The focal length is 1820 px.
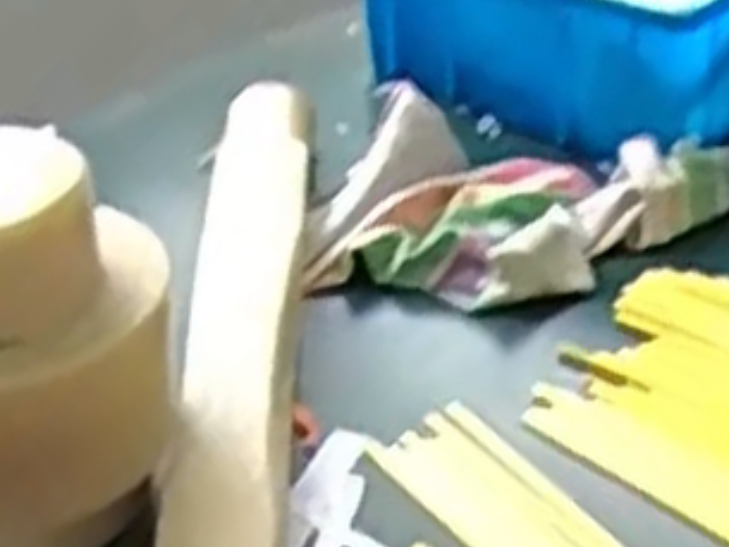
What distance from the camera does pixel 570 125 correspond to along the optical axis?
2.733 feet

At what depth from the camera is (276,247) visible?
754 millimetres

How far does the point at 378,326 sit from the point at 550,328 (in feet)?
0.223

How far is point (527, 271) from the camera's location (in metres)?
0.721

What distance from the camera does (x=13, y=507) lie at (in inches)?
22.54

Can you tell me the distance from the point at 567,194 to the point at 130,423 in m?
0.277

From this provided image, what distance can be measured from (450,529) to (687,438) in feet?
0.303

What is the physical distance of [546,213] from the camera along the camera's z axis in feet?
2.430

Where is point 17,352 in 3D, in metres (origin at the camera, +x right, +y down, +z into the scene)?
(-0.105, 0.024, 0.546)

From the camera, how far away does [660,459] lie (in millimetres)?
630

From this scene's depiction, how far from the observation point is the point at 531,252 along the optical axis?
28.25 inches

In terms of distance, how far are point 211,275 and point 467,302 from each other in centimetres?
10.2

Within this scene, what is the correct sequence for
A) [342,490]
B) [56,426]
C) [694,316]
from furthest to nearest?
[694,316] → [342,490] → [56,426]

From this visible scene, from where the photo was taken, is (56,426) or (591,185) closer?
(56,426)

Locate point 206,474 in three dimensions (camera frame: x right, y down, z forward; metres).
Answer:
(-0.050, 0.064, 0.578)

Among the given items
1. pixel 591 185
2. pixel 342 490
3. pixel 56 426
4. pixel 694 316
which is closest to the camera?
pixel 56 426

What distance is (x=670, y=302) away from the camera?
0.715 metres

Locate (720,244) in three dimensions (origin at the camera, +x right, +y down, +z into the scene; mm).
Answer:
(149, -12, 781)

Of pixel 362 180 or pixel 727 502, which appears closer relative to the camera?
pixel 727 502

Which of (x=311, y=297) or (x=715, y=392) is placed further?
(x=311, y=297)

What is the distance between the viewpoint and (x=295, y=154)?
0.795 m

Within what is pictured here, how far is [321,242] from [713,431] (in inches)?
7.39

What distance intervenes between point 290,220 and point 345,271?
1.57 inches
